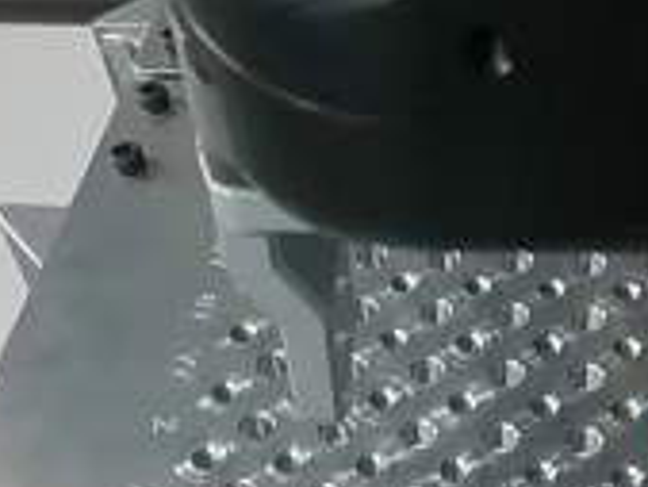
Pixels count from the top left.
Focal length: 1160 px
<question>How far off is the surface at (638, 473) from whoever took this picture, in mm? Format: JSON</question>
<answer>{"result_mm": 261}</answer>
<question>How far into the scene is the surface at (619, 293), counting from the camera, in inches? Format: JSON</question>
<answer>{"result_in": 11.9}</answer>
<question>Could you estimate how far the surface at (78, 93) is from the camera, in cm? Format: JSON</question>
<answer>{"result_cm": 158.3}</answer>
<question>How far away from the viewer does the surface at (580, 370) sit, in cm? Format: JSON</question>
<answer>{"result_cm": 28.5}</answer>
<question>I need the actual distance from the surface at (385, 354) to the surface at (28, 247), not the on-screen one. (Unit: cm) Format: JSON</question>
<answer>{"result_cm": 13.1}</answer>
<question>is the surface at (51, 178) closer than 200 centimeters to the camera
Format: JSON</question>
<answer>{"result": true}</answer>
